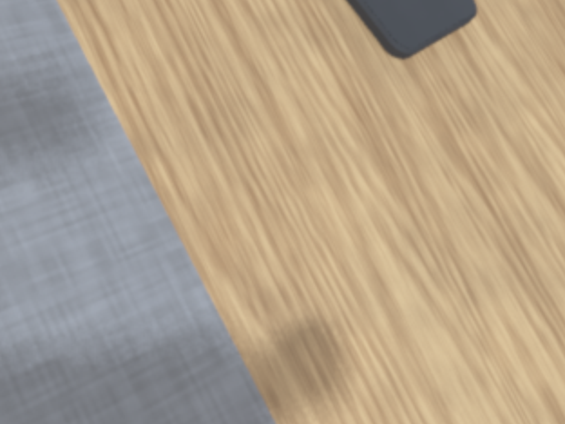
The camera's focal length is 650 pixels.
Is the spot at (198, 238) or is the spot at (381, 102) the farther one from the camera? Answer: The spot at (381, 102)
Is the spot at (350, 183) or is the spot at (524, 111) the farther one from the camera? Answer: The spot at (524, 111)
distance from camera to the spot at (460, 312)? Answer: 281 millimeters
